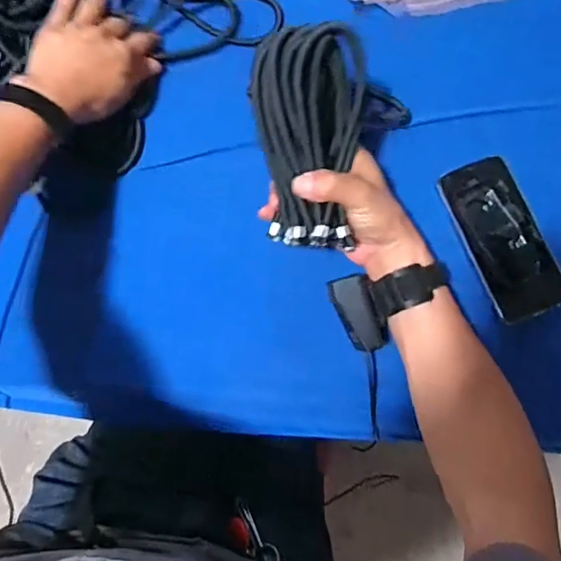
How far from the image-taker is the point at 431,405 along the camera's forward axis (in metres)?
0.43

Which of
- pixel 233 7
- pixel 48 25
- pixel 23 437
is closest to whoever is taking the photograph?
pixel 48 25

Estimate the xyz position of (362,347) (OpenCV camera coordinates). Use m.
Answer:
(0.073, 0.060, 0.460)

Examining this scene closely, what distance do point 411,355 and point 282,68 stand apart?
0.26 meters

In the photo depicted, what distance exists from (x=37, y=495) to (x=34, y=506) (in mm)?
12

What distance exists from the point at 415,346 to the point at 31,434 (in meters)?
0.98

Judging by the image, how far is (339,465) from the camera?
1.09 meters

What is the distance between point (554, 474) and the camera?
1271mm

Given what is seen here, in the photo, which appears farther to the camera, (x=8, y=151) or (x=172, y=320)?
(x=172, y=320)

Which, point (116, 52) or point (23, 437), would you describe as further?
point (23, 437)

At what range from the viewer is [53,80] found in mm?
446

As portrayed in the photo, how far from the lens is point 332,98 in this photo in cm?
42.5

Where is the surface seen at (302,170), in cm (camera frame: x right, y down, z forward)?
(1.9, -9.1, 42.6)

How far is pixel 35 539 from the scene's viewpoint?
0.53 metres

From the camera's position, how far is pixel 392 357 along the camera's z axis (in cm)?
48.6

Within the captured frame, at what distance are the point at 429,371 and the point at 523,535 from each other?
0.13 m

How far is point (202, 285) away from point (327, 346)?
145 millimetres

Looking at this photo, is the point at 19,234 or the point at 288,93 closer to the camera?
the point at 288,93

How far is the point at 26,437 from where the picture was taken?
3.634 feet

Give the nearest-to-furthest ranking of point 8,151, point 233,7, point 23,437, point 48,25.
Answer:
point 8,151 < point 48,25 < point 233,7 < point 23,437

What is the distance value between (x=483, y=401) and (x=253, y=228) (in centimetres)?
27.5

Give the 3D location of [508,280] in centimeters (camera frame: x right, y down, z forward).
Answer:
(22.0, 0.0, 49.2)

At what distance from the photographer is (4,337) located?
1.672 feet
